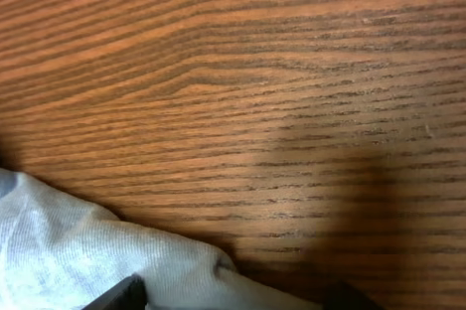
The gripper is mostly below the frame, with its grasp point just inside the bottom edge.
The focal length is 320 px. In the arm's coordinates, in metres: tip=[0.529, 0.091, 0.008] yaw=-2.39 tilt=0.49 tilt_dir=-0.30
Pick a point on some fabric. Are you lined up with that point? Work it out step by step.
Fabric: at (25, 249)
Where the gripper would land: (232, 295)
Gap right in the picture ~ -0.073 m
Gap up in the picture ~ 0.010 m
Picture right, in the arm's axes = (cos(yaw), sin(yaw)) = (cos(-2.39), sin(-2.39)) = (-0.731, -0.683)
Picture up, in the arm's axes = (-sin(yaw), cos(yaw)) = (0.683, -0.731)
Move = gap right * picture right + gap up * picture up = -0.073 * (-0.731, -0.683) + 0.010 * (0.683, -0.731) = (0.060, 0.043) m
Goal = tip + move = (0.529, 0.091) + (0.060, 0.043) = (0.589, 0.134) m
Distance to move = sqrt(0.060**2 + 0.043**2) = 0.074 m
Lined up (within 0.02 m)? 0.074 >= 0.02, so no
